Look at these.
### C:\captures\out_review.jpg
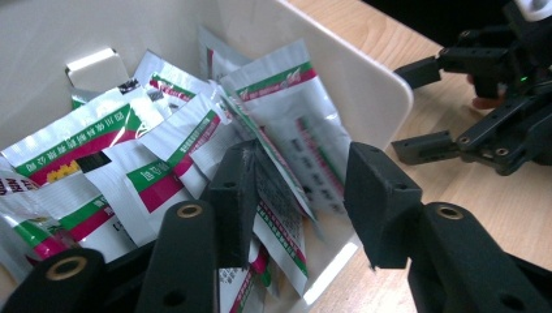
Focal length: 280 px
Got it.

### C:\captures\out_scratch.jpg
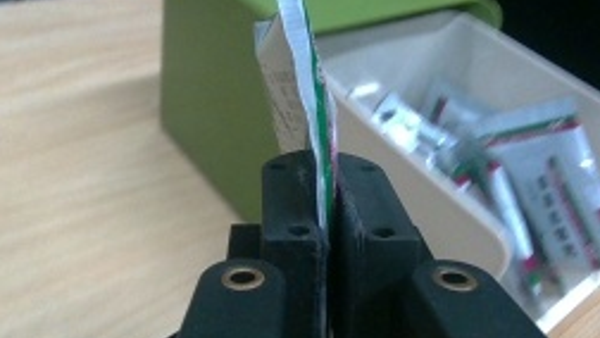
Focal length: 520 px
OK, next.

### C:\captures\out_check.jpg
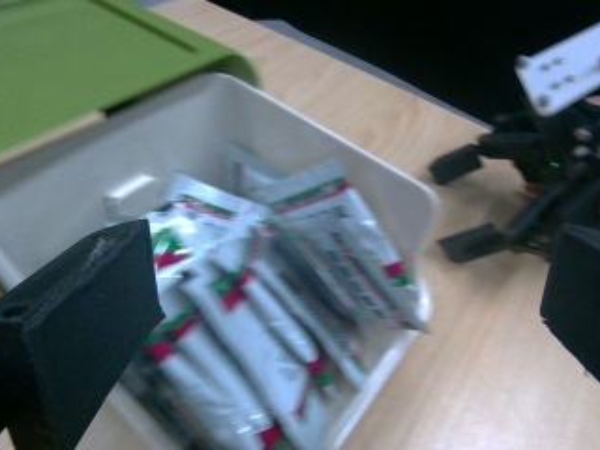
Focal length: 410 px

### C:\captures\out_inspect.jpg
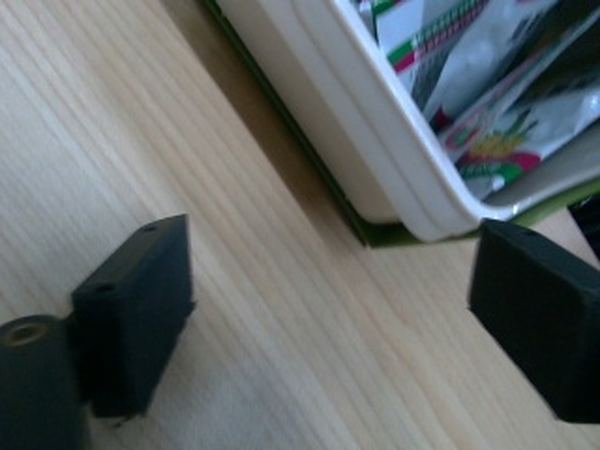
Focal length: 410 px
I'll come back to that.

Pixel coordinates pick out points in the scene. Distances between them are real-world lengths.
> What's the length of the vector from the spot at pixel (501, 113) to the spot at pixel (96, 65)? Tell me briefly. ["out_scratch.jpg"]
Looks like 0.299m.
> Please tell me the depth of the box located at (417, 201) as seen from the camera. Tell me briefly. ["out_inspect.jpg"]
About 0.112m from the camera.
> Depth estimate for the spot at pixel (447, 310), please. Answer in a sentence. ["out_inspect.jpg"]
I'd say 0.205m.
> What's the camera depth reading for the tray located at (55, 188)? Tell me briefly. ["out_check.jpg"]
Depth: 0.174m.
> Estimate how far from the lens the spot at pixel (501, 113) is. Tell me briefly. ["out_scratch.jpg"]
Estimated at 0.294m.
